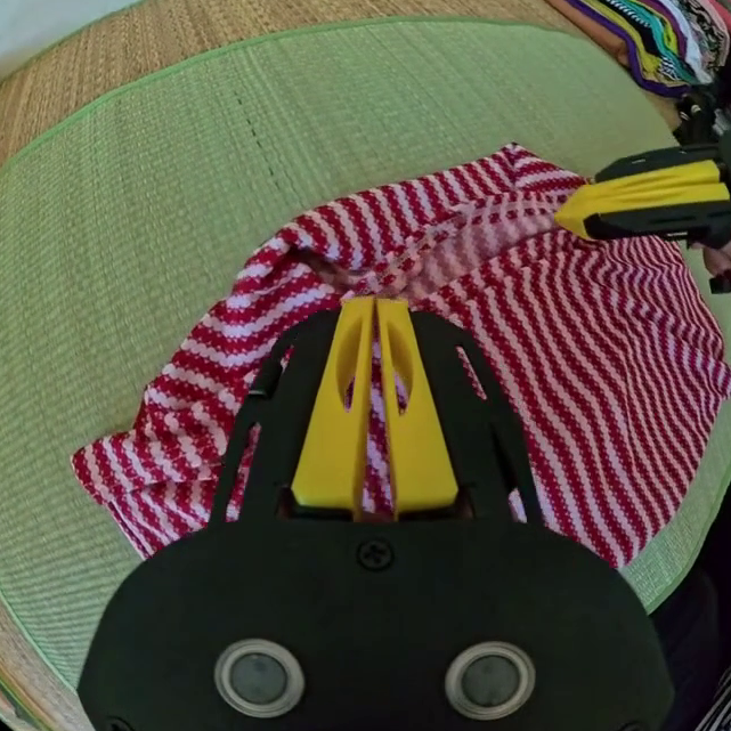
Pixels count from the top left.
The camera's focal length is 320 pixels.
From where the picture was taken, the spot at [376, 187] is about 23.9 centimeters away.
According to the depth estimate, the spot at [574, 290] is 23.7 centimeters from the camera.
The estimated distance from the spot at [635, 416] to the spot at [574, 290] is 13.2 centimeters.
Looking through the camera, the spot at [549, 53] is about 30.6 centimeters away.
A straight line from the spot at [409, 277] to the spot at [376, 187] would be 9.0 centimeters long.
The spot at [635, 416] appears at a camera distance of 23.0 centimeters.
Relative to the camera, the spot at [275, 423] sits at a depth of 8.0 centimeters.
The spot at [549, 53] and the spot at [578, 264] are 44.2 centimeters apart.
